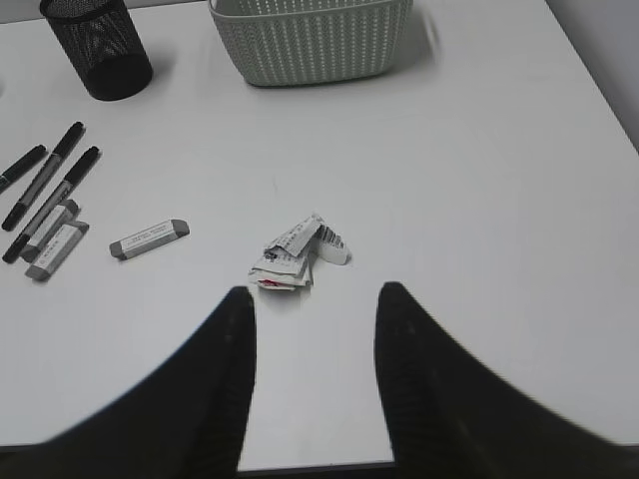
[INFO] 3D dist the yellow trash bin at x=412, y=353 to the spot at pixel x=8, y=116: Not in view
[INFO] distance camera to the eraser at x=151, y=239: 390 mm
